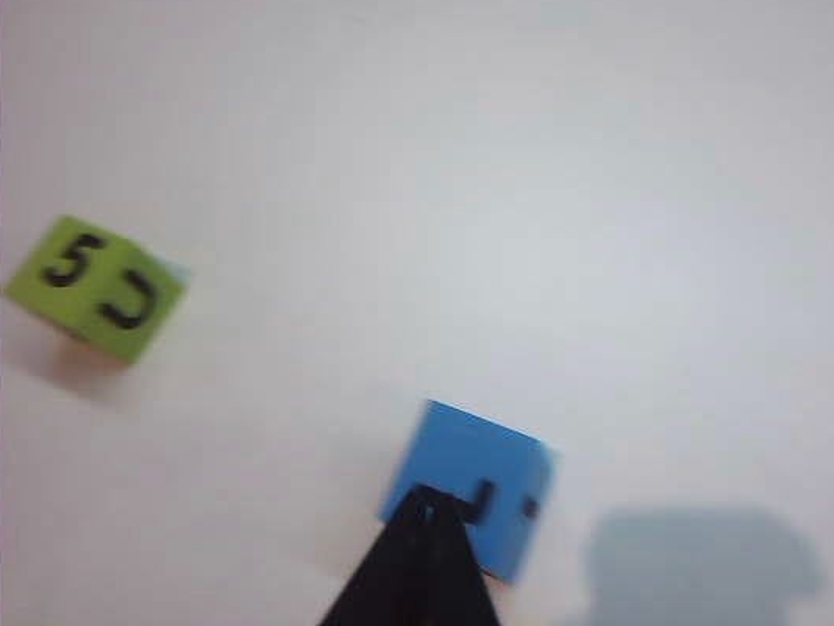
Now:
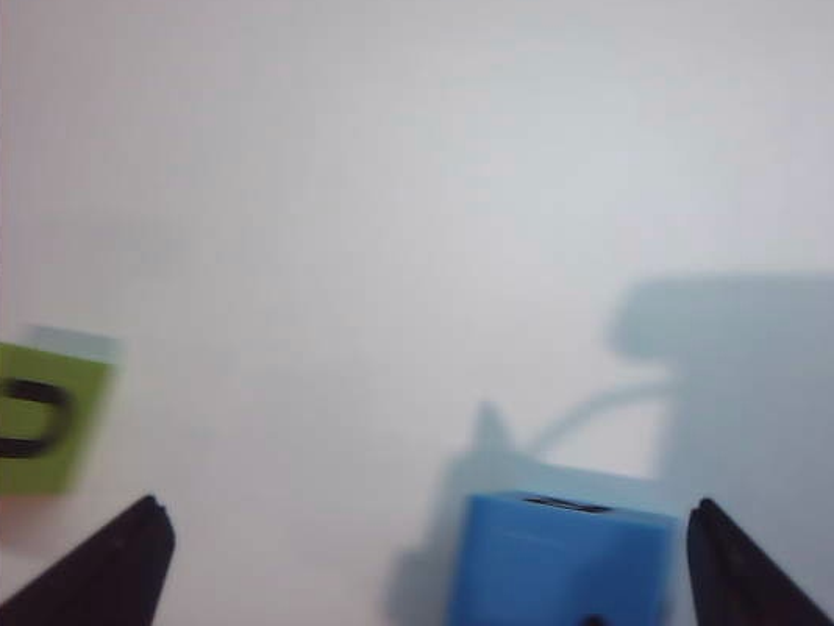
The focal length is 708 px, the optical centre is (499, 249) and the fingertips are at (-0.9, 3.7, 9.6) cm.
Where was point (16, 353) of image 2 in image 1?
[138, 251]
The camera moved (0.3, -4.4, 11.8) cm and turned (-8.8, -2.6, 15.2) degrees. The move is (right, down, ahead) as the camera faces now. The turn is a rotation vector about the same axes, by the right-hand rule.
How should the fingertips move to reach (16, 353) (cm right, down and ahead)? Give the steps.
In image 1: (138, 251)
Lens distortion: small
Corrected for the turn = (138, 251) rotated by (8.8, 2.6, -15.2) degrees = (176, 233)
Disparity in x = 176 - 16 = 160 px
Pixels from centre = 176 - 499 = -323 px
Depth = (focal length * move right - pixels from centre * move ahead) / disparity = (708 * 0.3 - (-323) * 11.8) / 160 = (212.4 - (-3811.4)) / 160 = 4023.8 / 160 = 25.1 cm
Right of the camera = (x - centre x) * depth / focal length = (16 - 499) * 25.1 / 708 = -17.1 cm
Down from the camera = (y - centre y) * depth / focal length = (353 - 249) * 25.1 / 708 = 3.7 cm
Offset = (right, down, depth) - fingertips = (-17.1, 3.7, 25.1) - (-0.9, 3.7, 9.6) = (-16.2, 0.0, 15.5) cm
Would closing now pinch that exact spot? no
